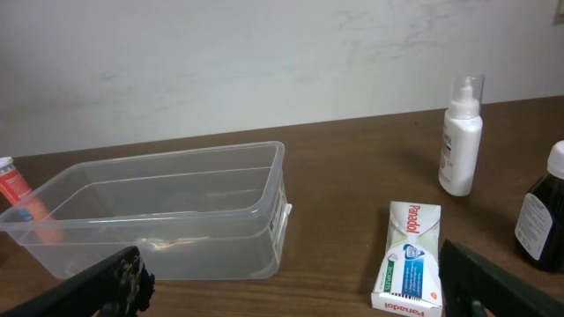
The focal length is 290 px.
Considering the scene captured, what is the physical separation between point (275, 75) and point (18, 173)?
17.75 inches

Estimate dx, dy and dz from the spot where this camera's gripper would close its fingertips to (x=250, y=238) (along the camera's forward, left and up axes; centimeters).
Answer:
(17.1, 2.6, -4.0)

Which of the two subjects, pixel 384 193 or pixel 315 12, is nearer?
pixel 384 193

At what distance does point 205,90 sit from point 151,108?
154 millimetres

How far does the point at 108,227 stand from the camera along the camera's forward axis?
280mm

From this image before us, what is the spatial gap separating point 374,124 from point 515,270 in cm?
35.2

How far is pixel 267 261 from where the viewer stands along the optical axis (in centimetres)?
28.4

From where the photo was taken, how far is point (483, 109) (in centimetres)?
52.9

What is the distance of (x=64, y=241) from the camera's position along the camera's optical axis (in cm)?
30.2

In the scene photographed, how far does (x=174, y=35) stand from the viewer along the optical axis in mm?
590

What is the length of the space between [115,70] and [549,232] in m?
0.770

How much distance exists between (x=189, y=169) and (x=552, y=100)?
63.3 cm

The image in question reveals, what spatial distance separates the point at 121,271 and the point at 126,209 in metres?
0.402

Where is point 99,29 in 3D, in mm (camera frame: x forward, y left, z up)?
(608, 387, 276)

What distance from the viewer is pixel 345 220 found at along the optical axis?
0.347m

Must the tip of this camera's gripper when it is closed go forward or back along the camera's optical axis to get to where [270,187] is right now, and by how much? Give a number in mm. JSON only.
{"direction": "forward", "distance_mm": 178}

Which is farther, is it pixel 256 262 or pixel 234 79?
pixel 234 79

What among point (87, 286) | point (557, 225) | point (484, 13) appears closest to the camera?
point (87, 286)

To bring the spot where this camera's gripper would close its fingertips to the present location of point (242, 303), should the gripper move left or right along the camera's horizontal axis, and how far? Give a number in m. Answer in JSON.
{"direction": "left", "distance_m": 0.036}

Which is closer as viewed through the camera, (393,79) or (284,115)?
(393,79)

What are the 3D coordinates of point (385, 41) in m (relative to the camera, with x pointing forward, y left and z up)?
(0.536, -0.200, 0.218)

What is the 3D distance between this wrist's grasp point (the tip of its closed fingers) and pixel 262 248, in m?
0.187

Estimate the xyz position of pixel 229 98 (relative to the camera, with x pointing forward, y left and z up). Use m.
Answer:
(0.638, 0.111, 0.133)

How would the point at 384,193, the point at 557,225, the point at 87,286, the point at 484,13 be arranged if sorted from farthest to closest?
the point at 484,13 > the point at 384,193 > the point at 557,225 > the point at 87,286

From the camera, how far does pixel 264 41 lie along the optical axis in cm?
56.9

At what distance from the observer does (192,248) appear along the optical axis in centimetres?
28.2

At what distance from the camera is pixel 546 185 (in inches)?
8.88
